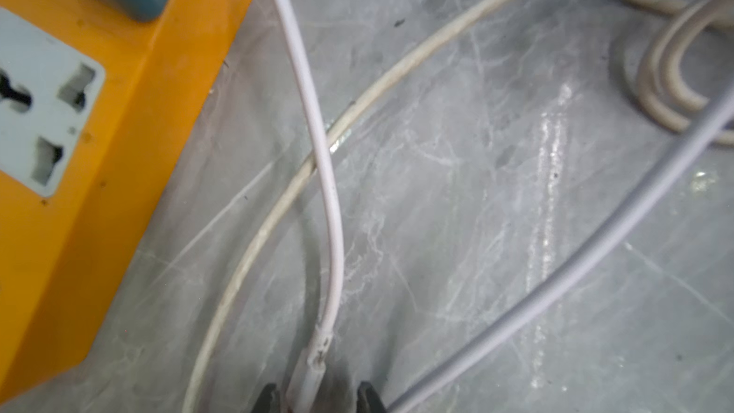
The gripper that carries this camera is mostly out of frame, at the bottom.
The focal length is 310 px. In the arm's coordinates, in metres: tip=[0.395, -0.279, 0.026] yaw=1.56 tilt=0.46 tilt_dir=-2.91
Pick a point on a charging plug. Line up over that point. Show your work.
Charging plug: pixel (307, 384)
Going straight down, the gripper lands at: (322, 391)
Offset right in the image: about -0.005 m
Offset up in the image: about 0.003 m
Image right, in the arm's axes = (cos(yaw), sin(yaw)) = (cos(1.56), sin(1.56)) = (0.011, 1.000)
Image up, in the arm's axes = (-sin(yaw), cos(yaw)) = (-1.000, 0.011)
Move = offset right * image right + offset up * image up = -0.005 * (0.011, 1.000) + 0.003 * (-1.000, 0.011) = (-0.003, -0.005) m
Target = tip + move = (0.395, -0.279) + (-0.003, -0.005) = (0.392, -0.284) m
Length of the move = sqrt((-0.003)^2 + (-0.005)^2) = 0.006 m
Lined up before moving (within 0.02 m)? 0.006 < 0.02, so yes
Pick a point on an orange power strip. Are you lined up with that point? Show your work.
Orange power strip: pixel (27, 247)
Going straight down, the gripper lands at: (322, 391)
Offset right in the image: about -0.072 m
Offset up in the image: about 0.044 m
Image right, in the arm's axes = (cos(yaw), sin(yaw)) = (cos(1.56), sin(1.56)) = (0.011, 1.000)
Image up, in the arm's axes = (-sin(yaw), cos(yaw)) = (-1.000, 0.011)
Move = offset right * image right + offset up * image up = -0.072 * (0.011, 1.000) + 0.044 * (-1.000, 0.011) = (-0.045, -0.072) m
Target = tip + move = (0.395, -0.279) + (-0.045, -0.072) = (0.350, -0.351) m
Length of the move = sqrt((-0.045)^2 + (-0.072)^2) = 0.085 m
Lined up (within 0.02 m)? 0.085 >= 0.02, so no
